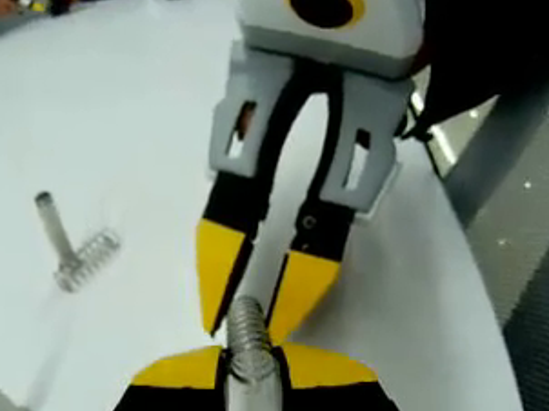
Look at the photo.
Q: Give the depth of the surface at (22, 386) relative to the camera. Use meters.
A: It's about 0.158 meters away.
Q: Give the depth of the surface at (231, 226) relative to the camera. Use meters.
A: It's about 0.157 meters away.
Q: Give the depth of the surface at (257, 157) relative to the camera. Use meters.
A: It's about 0.160 meters away.
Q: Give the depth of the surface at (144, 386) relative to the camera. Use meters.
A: It's about 0.081 meters away.
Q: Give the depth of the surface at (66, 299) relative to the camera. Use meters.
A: It's about 0.209 meters away.
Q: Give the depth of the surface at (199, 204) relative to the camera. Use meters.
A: It's about 0.287 meters away.
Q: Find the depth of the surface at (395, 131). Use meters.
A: It's roughly 0.152 meters from the lens.
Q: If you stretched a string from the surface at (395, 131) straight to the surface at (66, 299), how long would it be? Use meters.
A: It comes to 0.206 meters.
